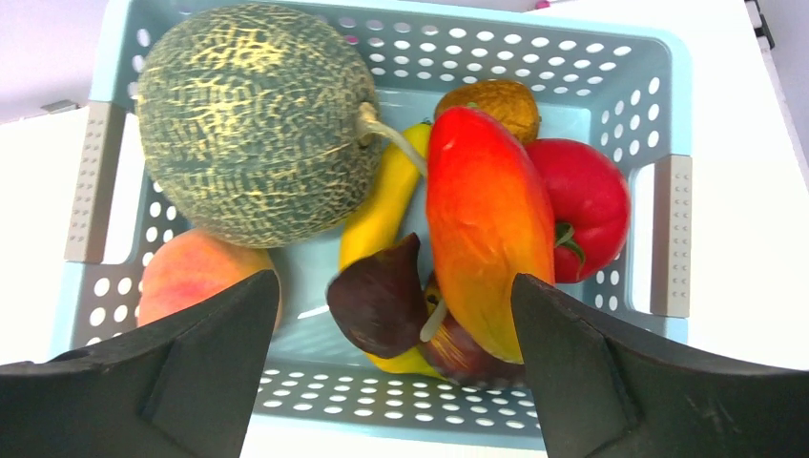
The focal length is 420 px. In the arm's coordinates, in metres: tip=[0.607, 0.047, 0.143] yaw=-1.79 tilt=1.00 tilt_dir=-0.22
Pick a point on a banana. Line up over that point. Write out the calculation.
Banana: at (375, 221)
Going straight down, the gripper lands at: (394, 279)
Offset right in the picture ≈ -0.012 m
Offset up in the picture ≈ 0.033 m
Picture right, in the arm's axes = (cos(yaw), sin(yaw)) = (cos(-1.79), sin(-1.79)) = (-0.217, -0.976)
Picture up, in the arm's axes = (-sin(yaw), cos(yaw)) = (0.976, -0.217)
Move = offset right × picture right + offset up × picture up = -0.012 × (-0.217, -0.976) + 0.033 × (0.976, -0.217) = (0.035, 0.005) m
New position = tip + move = (0.607, 0.047) + (0.035, 0.005) = (0.642, 0.052) m
Length of the move = √(0.035² + 0.005²) = 0.035 m
Lined up before moving (within 0.02 m)? 0.035 ≥ 0.02, so no
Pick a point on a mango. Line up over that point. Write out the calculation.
Mango: at (197, 266)
Going straight down, the gripper lands at: (394, 279)
Offset right in the picture ≈ -0.100 m
Offset up in the picture ≈ 0.006 m
Picture right, in the arm's axes = (cos(yaw), sin(yaw)) = (cos(-1.79), sin(-1.79)) = (-0.217, -0.976)
Picture up, in the arm's axes = (-sin(yaw), cos(yaw)) = (0.976, -0.217)
Move = offset right × picture right + offset up × picture up = -0.100 × (-0.217, -0.976) + 0.006 × (0.976, -0.217) = (0.028, 0.096) m
New position = tip + move = (0.607, 0.047) + (0.028, 0.096) = (0.635, 0.143) m
Length of the move = √(0.028² + 0.096²) = 0.100 m
Lined up before moving (within 0.02 m)? 0.100 ≥ 0.02, so no
